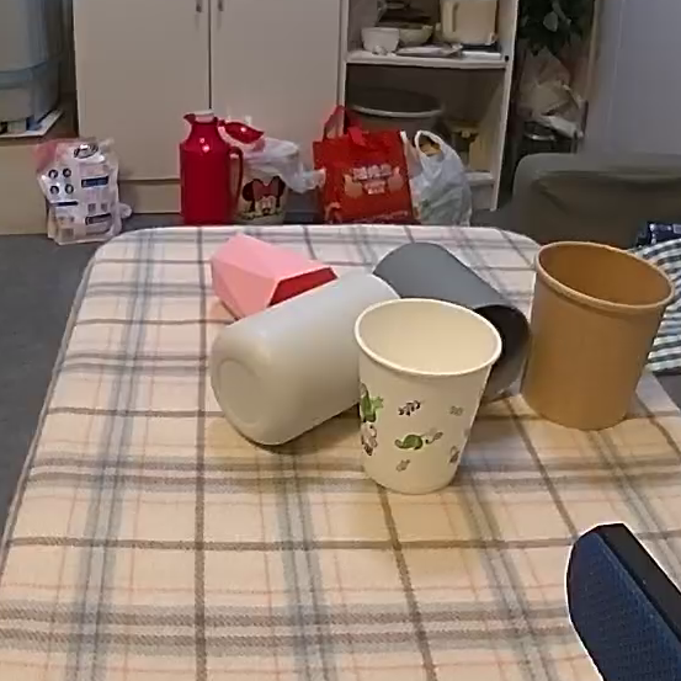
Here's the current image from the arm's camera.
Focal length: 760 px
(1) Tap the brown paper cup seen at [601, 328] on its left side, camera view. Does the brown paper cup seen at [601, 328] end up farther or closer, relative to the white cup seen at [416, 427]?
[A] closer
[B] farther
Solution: [B]
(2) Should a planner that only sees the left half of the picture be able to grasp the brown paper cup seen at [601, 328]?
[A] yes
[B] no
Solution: [B]
